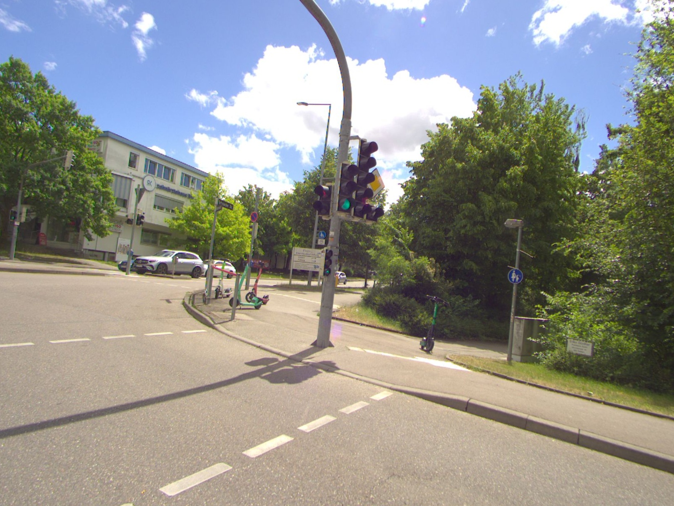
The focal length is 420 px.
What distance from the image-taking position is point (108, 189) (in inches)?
1202

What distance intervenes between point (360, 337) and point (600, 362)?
5649mm

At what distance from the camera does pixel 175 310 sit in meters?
9.91

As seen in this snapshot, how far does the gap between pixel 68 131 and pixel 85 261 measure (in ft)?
33.0

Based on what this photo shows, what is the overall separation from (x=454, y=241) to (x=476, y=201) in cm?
252

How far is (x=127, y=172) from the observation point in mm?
38178

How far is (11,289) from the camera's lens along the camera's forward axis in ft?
34.3

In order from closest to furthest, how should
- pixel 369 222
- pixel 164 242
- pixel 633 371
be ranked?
pixel 369 222, pixel 633 371, pixel 164 242

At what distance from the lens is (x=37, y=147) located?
25718 mm

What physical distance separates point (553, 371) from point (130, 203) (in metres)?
37.1

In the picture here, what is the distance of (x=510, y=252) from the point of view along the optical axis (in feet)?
67.0

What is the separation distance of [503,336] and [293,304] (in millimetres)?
11514

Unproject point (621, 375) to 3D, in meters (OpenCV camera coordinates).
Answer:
(6.39, 2.65, 9.15)

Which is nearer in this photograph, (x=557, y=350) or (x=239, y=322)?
(x=239, y=322)

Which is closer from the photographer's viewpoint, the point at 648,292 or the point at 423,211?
the point at 648,292

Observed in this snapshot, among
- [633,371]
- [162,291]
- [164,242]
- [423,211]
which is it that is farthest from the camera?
[164,242]

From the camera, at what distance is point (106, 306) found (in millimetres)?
9445

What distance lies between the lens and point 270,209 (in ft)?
177

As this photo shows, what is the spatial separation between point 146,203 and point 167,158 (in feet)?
16.4

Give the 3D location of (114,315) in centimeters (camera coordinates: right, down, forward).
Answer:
(-447, 121, 843)

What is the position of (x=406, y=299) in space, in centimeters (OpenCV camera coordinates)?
(293, 189, 1744)

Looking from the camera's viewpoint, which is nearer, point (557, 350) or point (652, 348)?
point (652, 348)

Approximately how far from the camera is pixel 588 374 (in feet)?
31.8
